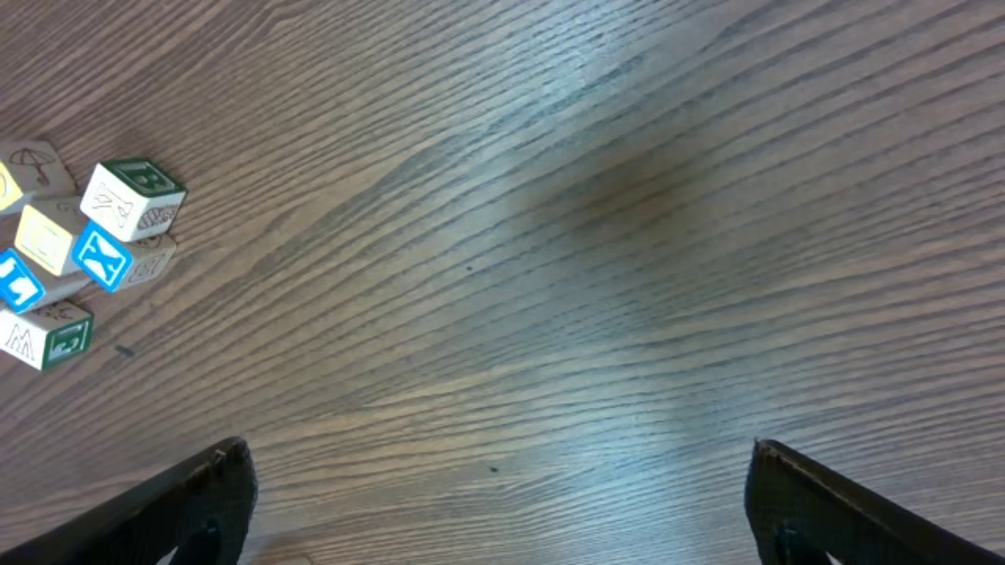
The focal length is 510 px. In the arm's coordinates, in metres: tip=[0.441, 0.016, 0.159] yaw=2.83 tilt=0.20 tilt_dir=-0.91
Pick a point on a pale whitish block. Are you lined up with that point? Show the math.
Pale whitish block: at (54, 220)
Spot straight below the gripper: (556, 249)
Offset right in the image ≈ -0.264 m
Offset up in the image ≈ 0.010 m
Image right, in the arm's axes = (cos(yaw), sin(yaw)) = (cos(2.83), sin(2.83)) = (-0.952, 0.307)
Image up, in the arm's axes = (-sin(yaw), cos(yaw)) = (-0.307, -0.952)
Move = offset right × image right + offset up × image up = -0.264 × (-0.952, 0.307) + 0.010 × (-0.307, -0.952) = (0.248, -0.091) m
Goal = tip + move = (0.441, 0.016) + (0.248, -0.091) = (0.689, -0.075) m
Distance to move = √(0.248² + (-0.091)²) = 0.264 m
Lined up (within 0.02 m)? 0.264 ≥ 0.02, so no
